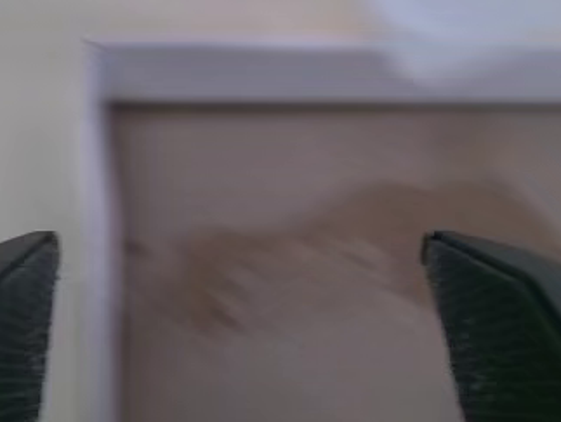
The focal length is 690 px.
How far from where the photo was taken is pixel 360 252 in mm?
152

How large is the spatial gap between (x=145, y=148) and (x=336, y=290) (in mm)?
53

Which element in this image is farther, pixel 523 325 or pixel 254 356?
pixel 254 356

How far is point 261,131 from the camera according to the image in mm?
164

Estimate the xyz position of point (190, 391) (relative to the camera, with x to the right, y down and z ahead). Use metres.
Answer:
(-0.017, 0.033, 0.124)

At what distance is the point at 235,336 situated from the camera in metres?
0.134

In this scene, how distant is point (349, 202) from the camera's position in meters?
0.159

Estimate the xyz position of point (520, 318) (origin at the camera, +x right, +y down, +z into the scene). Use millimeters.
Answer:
(25, 11, 77)

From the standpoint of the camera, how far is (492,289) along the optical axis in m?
0.084

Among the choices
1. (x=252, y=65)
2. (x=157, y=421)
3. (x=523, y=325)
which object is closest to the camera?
(x=523, y=325)

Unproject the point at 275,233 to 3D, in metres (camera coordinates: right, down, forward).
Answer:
(-0.001, 0.005, 0.150)

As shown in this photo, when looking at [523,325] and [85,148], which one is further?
[85,148]

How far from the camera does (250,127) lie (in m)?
0.164

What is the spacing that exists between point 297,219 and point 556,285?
80mm

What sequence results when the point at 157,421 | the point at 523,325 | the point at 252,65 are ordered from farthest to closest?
the point at 252,65, the point at 157,421, the point at 523,325

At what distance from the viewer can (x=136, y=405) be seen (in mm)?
119

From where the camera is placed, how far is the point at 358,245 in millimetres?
153

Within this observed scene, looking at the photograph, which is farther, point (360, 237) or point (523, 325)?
point (360, 237)

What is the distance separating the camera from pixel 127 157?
0.495ft

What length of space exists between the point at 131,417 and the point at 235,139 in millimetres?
70

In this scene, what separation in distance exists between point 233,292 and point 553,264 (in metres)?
0.071
